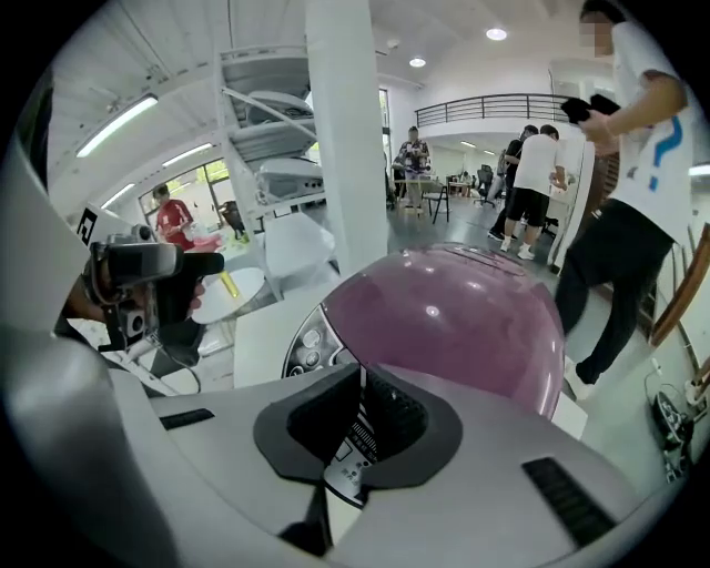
Tell me how far into the scene the point at (496, 214) sits, measured from the camera.
308cm

Identify whichever of the point at (477, 239) and the point at (393, 355) lies farther from the camera.
The point at (477, 239)

Let me know whether the point at (326, 274) is farther from the camera than 400cm.
No

What's the depth of the point at (318, 241) in this frame?
134cm

What depth would a depth sensor at the camera report for the point at (274, 186)?
75cm

Estimate the distance from the camera to the point at (298, 366).
14cm

